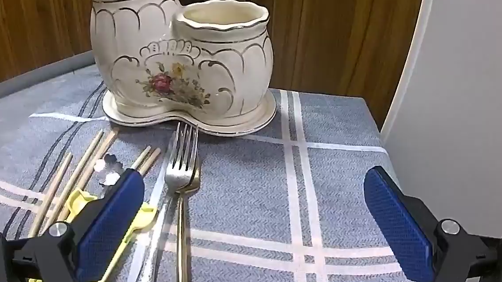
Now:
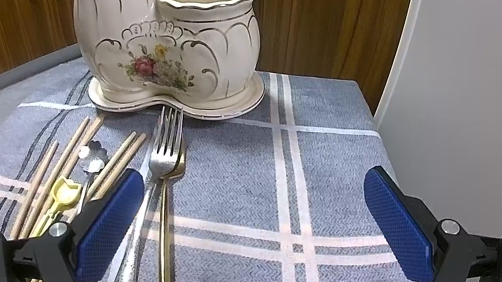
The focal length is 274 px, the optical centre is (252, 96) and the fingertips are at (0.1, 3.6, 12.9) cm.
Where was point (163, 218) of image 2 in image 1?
[180, 231]
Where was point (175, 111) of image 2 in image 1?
[191, 128]
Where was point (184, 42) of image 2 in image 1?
[202, 62]
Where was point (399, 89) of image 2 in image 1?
[406, 105]
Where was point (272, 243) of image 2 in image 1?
[285, 254]
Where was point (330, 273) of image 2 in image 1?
out of view
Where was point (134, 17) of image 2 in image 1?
[152, 35]
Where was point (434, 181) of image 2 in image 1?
[440, 191]
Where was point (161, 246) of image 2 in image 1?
[178, 257]
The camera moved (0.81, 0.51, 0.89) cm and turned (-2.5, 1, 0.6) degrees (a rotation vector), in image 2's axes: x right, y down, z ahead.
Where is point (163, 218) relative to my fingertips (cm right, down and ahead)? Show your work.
In image 1: (180, 231)
Lens distortion: too large to triangulate
Depth by eye ≈ 17.3 cm
Right of the camera ≈ -6.3 cm
Down from the camera ≈ 8.7 cm
Offset = (right, down, depth) − fingertips = (-6.3, 8.7, 17.3) − (0.1, 3.6, 12.9) = (-6.4, 5.1, 4.4) cm
Between the fingers? no
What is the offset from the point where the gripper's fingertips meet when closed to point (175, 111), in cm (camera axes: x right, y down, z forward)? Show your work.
In image 1: (191, 128)
Lens distortion: small
With the camera's turn undone = (191, 128) rotated by (2.5, -1, -0.6) degrees = (187, 117)
Shift in x = 187 − 175 = 12 px
Pixels from centre = 187 − 252 = -65 px
Depth = (focal length × move right − pixels from centre × move ahead) ÷ shift = (274 × 0.81 − (-65) × 0.89) ÷ 12 = (221.94 − (-57.85)) ÷ 12 = 279.79 ÷ 12 = 23.3 cm
Right of the camera ≈ -6.7 cm
Down from the camera ≈ 1.4 cm
Offset = (right, down, depth) − fingertips = (-6.7, 1.4, 23.3) − (0.1, 3.6, 12.9) = (-6.8, -2.2, 10.4) cm
Between the fingers? no
